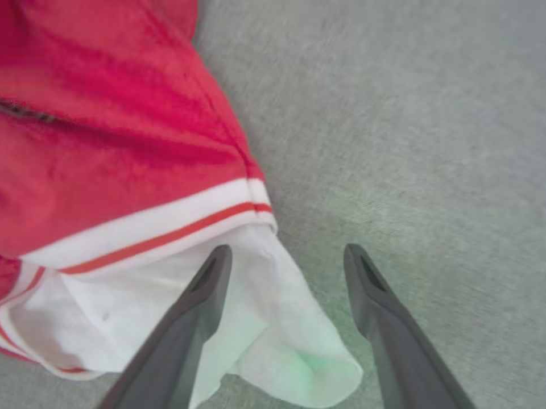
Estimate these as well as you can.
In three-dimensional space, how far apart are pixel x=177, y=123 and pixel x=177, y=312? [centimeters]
roughly 7.4 cm
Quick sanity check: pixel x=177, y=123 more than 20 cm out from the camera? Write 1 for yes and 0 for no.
0
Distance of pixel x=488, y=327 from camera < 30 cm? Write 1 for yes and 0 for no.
1
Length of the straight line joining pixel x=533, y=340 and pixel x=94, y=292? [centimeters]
roughly 20.1 cm
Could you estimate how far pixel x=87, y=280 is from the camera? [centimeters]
roughly 10.3 cm
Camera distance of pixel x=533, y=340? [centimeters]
roughly 12.5 cm
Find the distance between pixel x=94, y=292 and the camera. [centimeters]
roughly 10.5 cm
